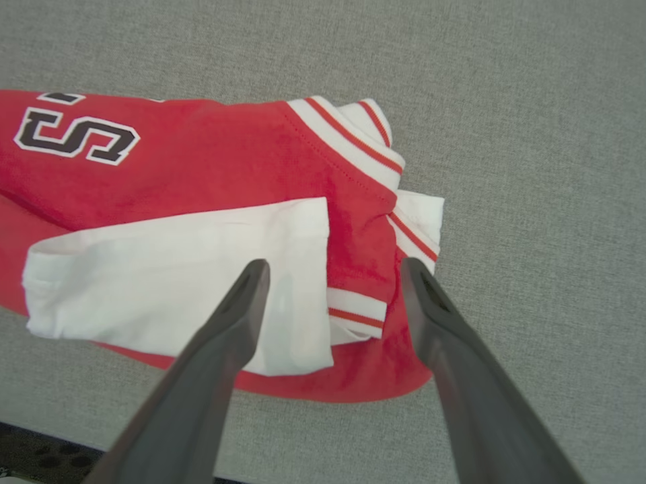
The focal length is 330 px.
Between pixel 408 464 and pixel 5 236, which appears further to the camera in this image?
pixel 408 464

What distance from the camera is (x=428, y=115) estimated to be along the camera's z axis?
189 mm

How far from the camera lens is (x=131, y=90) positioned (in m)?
0.180

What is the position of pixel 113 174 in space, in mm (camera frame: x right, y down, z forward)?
(-105, -34, 165)

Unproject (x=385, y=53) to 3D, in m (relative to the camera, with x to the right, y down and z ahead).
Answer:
(0.037, -0.109, 0.191)

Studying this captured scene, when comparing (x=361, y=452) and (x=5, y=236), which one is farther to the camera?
(x=361, y=452)

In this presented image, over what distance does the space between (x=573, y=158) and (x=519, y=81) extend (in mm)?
56

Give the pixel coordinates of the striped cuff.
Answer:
[362,144]

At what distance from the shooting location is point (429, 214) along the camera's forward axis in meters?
0.175

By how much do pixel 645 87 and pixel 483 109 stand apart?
0.113 m

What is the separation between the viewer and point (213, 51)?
185 millimetres

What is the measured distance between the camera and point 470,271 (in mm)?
185

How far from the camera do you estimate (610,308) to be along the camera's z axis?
7.46 inches

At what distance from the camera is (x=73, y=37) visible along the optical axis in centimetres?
18.2

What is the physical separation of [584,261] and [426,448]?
0.140 meters

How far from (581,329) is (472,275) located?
73 millimetres

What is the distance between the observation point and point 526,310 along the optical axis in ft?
0.610

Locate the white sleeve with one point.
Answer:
[180, 276]
